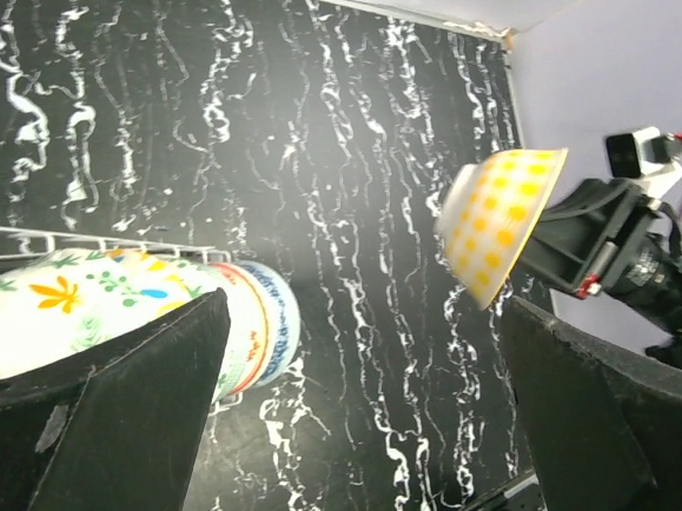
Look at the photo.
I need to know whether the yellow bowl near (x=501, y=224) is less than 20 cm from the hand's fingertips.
Yes.

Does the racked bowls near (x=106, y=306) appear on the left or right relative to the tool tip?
Left.

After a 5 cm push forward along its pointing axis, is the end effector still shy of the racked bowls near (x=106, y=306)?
No.

